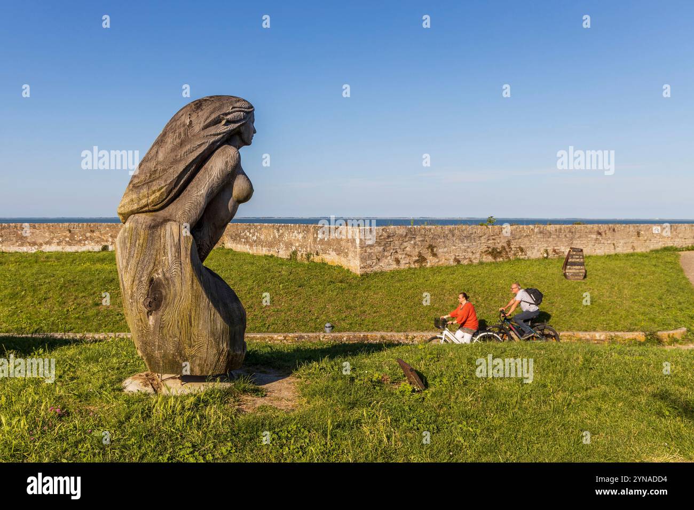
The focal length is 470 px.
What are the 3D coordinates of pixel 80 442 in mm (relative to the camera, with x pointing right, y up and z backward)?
(-2070, -1457, -3631)

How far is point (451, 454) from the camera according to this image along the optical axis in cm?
391

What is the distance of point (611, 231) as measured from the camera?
21.2 meters

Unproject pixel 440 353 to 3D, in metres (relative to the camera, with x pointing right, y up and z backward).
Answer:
(1.33, -1.40, -6.64)

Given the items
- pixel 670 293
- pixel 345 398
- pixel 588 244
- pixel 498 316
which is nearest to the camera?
pixel 345 398

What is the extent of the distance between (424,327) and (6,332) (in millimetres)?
9118

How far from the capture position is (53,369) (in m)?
5.29

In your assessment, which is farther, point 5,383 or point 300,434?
point 5,383

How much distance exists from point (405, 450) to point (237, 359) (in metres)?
1.85

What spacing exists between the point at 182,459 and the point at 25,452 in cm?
114

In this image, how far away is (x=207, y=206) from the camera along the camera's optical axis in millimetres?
4523

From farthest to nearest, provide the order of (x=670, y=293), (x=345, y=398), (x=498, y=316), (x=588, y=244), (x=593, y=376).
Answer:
(x=588, y=244) → (x=670, y=293) → (x=498, y=316) → (x=593, y=376) → (x=345, y=398)

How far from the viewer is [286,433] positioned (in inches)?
154

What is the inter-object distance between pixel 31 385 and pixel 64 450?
1587 mm

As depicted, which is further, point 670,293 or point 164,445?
point 670,293

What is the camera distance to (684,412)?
15.9 feet

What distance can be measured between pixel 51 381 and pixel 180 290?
209 centimetres

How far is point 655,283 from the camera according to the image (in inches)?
614

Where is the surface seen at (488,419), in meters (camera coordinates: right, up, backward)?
(1.37, -1.59, -4.54)

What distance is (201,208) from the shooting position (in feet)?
14.0

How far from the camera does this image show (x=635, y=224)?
22.2 metres

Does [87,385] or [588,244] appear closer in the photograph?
[87,385]
